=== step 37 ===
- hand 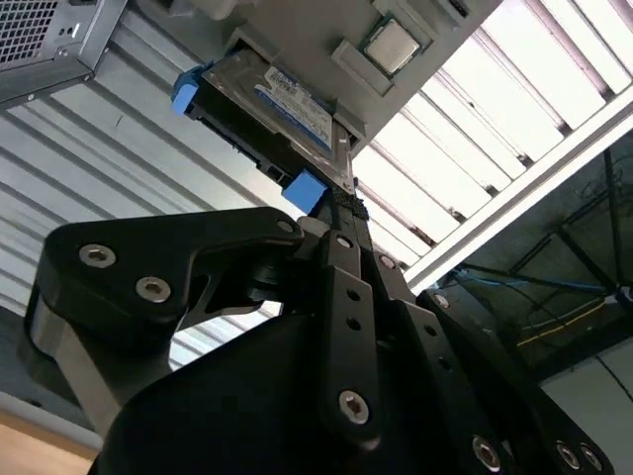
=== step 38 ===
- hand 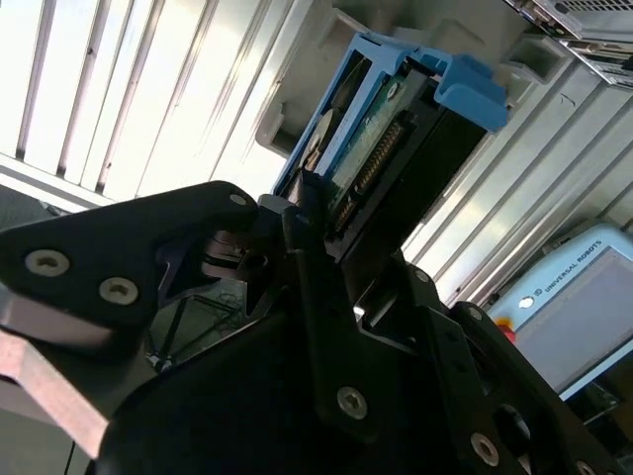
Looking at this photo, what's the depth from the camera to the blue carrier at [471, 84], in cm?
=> The scene depth at the blue carrier at [471, 84] is 9.5cm.
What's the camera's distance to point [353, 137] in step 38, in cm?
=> Point [353, 137] in step 38 sits 15.1cm from the camera.
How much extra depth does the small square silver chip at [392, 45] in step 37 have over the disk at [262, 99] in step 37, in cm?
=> The depth of the small square silver chip at [392, 45] in step 37 minus the depth of the disk at [262, 99] in step 37 comes out to 8.0cm.
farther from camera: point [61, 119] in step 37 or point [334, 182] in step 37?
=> Checking point [61, 119] in step 37 against point [334, 182] in step 37, the farther from the camera turns out to be point [61, 119] in step 37.
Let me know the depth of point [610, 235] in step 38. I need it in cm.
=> In camera coordinates, point [610, 235] in step 38 has a depth of 43.0cm.
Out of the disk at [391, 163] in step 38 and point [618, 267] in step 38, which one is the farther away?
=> Out of the disk at [391, 163] in step 38 and point [618, 267] in step 38, the one further from the camera is point [618, 267] in step 38.
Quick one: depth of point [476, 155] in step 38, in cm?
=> The scene depth at point [476, 155] in step 38 is 41.6cm.
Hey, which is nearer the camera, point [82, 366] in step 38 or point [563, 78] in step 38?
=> Looking at point [82, 366] in step 38 and point [563, 78] in step 38, the camera sits closer to point [82, 366] in step 38.
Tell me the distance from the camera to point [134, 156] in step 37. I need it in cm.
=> Point [134, 156] in step 37 has a depth from the camera of 38.2cm.
